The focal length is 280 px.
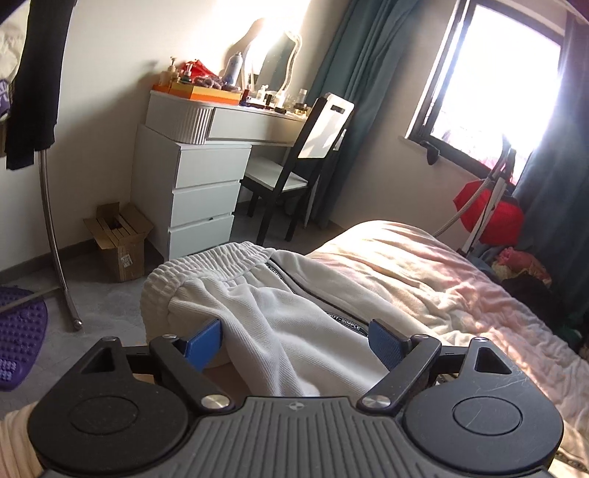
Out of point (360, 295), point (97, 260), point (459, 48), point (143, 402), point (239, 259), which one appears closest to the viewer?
point (143, 402)

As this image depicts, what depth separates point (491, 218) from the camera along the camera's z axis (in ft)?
3.87

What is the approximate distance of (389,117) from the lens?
5.510ft

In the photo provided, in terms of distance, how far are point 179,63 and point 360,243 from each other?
1.17 m

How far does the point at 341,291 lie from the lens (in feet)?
1.22

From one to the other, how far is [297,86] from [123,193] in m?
1.34

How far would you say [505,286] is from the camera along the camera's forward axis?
1071mm

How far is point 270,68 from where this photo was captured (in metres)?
1.38

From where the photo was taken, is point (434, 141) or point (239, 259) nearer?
point (239, 259)

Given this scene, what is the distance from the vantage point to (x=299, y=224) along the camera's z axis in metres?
2.07

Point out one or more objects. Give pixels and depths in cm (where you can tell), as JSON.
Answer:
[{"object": "bright window", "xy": [500, 77]}, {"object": "white dresser", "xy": [194, 184], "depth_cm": 102.0}, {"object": "bed", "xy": [434, 279], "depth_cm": 54.5}, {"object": "pale grey-white ribbed garment", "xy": [279, 316], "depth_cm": 26.3}, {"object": "chair", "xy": [305, 162]}, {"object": "elastic waistband", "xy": [205, 263], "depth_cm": 28.7}]

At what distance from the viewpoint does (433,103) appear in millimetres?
1570

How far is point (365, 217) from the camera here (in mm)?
1991

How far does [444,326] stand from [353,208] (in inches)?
65.95

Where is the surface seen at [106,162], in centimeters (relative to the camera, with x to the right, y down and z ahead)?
(-87.7, -43.4, 98.3)

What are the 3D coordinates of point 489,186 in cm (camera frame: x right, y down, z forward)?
(92.7, -34.1, 106.3)

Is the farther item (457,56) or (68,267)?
(457,56)

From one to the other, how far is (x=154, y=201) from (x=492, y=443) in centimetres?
125.4
